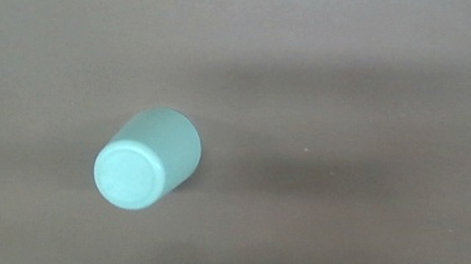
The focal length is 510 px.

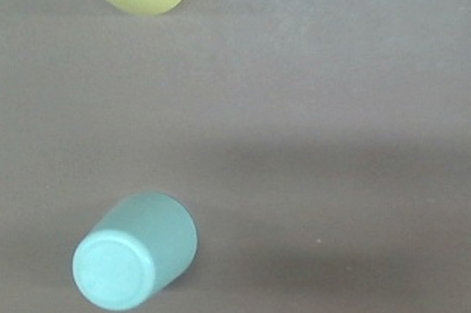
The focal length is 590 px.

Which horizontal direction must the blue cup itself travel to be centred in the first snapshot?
right

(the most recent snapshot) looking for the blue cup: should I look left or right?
left

